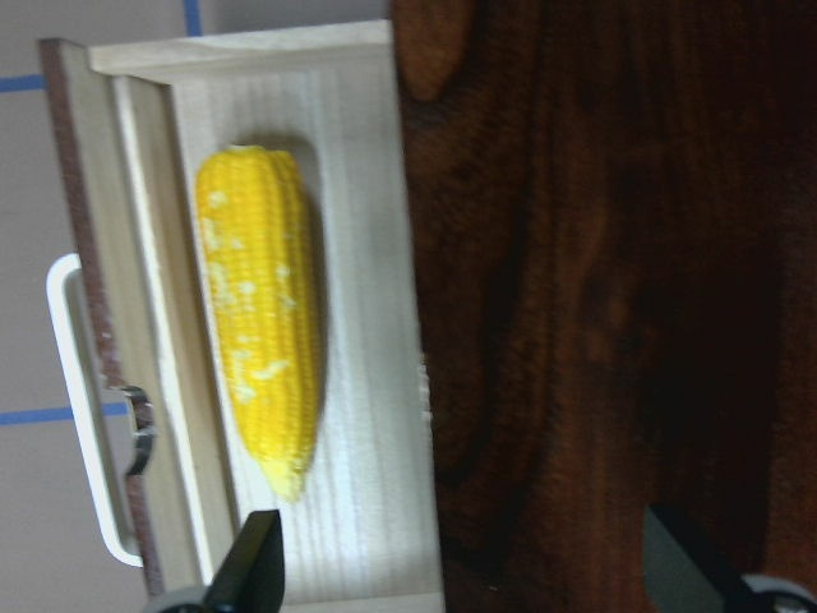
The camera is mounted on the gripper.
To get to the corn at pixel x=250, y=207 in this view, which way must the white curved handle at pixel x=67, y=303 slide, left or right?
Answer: right
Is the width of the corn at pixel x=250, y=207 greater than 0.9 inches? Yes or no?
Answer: yes
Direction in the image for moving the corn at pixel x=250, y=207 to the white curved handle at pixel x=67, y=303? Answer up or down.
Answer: down
